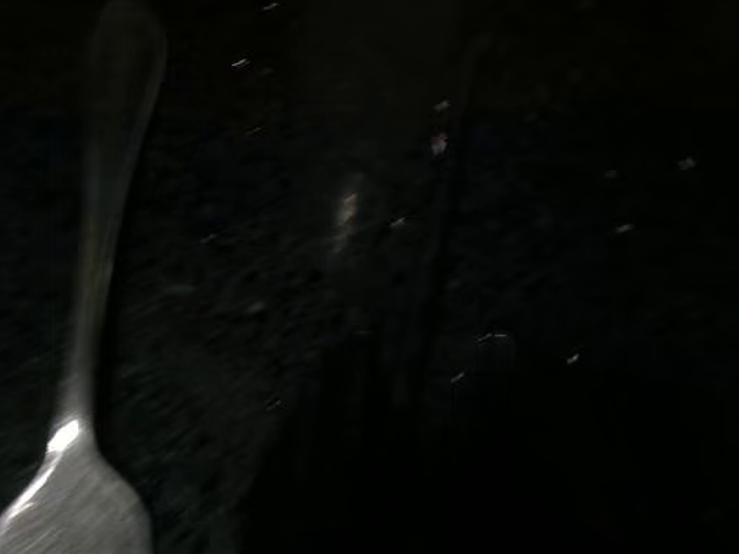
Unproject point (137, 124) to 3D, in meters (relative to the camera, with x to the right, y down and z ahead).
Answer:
(-0.063, -0.042, 0.152)

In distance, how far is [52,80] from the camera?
0.505 feet

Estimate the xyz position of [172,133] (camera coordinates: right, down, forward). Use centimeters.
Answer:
(-5.3, -3.8, 14.9)

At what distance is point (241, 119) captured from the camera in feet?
0.500

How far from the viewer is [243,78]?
0.512 ft

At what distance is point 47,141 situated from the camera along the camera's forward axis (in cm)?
14.8

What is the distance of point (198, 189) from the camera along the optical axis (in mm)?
148

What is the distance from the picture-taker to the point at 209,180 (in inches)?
5.88

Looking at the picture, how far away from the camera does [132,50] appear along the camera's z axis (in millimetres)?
158

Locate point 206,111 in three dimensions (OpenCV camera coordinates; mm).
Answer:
(-44, -45, 151)

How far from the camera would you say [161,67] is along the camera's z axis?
0.513 feet

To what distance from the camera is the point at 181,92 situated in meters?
0.153
